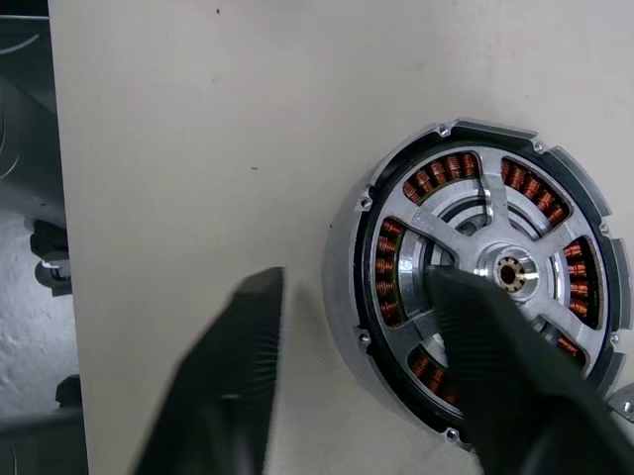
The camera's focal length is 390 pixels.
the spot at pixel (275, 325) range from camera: 8.3 centimeters
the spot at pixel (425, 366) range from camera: 10.1 centimeters
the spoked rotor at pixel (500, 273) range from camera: 10.5 centimeters
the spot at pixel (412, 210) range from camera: 10.6 centimeters
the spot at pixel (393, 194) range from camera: 10.6 centimeters
